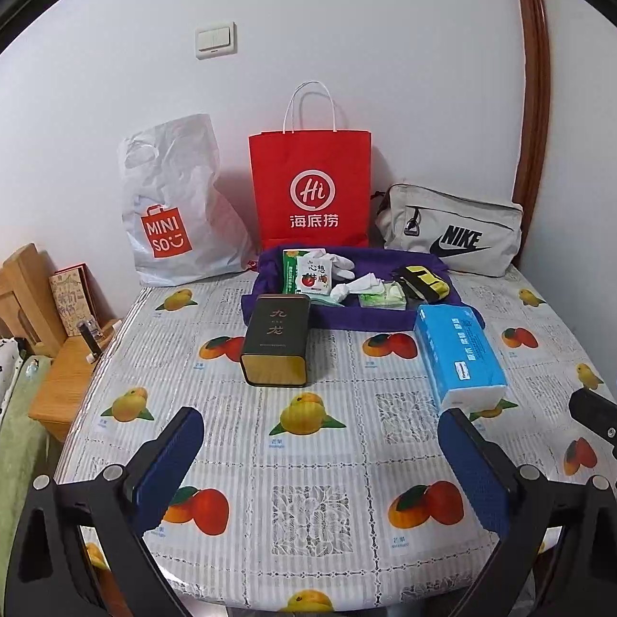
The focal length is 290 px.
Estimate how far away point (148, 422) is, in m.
0.320
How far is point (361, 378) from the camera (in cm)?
38.5
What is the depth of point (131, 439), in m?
0.297
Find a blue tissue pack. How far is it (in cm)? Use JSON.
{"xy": [462, 362], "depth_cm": 32.4}
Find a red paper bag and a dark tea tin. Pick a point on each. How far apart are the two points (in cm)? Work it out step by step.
Red paper bag: at (312, 187), depth ≈ 51.4 cm
Dark tea tin: at (278, 347), depth ≈ 34.0 cm
Difference across the image ≈ 29.1 cm
Depth difference = 51.4 - 34.0 = 17.4 cm
Distance = sqrt(difference across the image^2 + depth difference^2) = sqrt(29.1^2 + 17.4^2) = 33.9 cm
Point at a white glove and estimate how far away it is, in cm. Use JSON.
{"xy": [338, 264], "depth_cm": 52.0}
